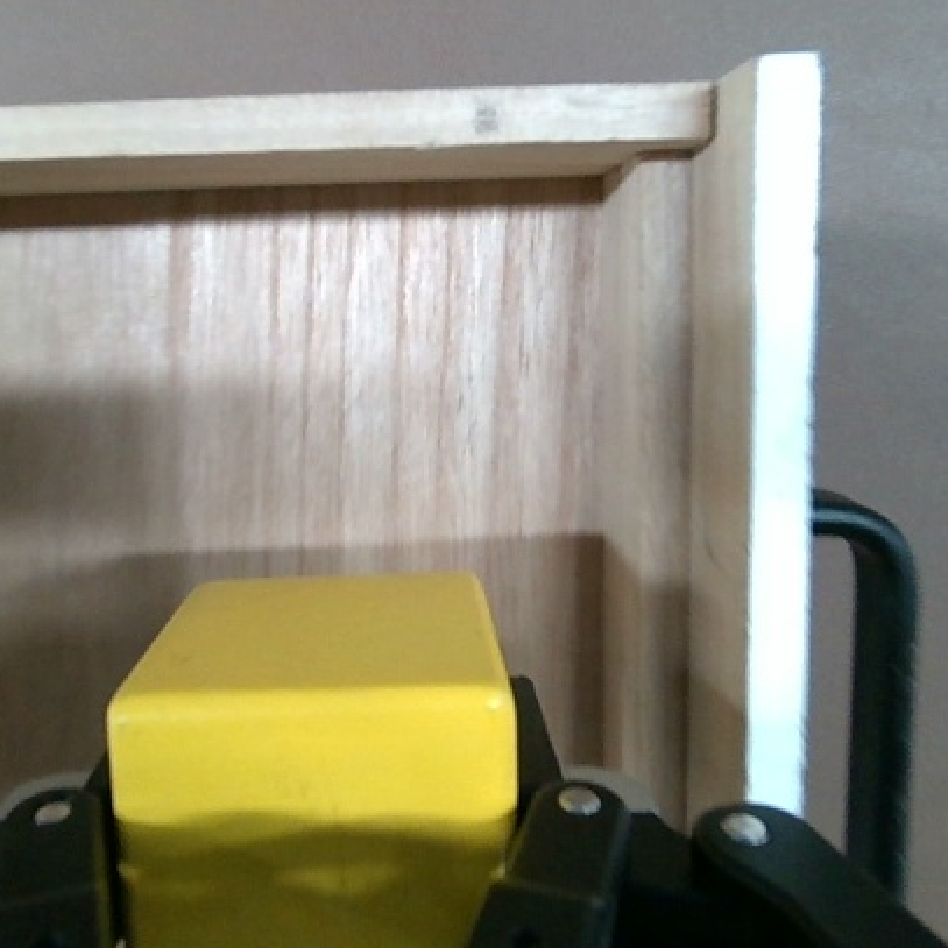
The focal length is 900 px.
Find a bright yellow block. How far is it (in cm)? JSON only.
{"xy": [313, 732], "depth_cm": 11.0}
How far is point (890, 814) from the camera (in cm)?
17.5
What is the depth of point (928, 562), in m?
0.313
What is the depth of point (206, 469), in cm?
19.7
